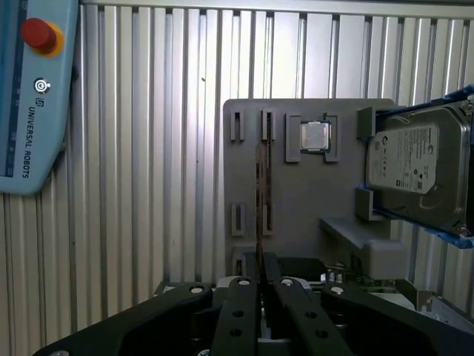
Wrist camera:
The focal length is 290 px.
To protect a centred gripper from the small processor chip at 315,136, on which side should a bumper pad go, left or right? Answer in JSON.
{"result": "right"}

Which side of the silver hard drive at 418,167 is the midpoint between the silver hard drive at 418,167 and the blue pendant at 33,96, left or right? Answer in JSON.
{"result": "left"}

If a cloth were dragged sideways across the view toward the left, which would be the final one it met, the blue pendant at 33,96 or the silver hard drive at 418,167? Answer in JSON.
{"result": "the blue pendant"}

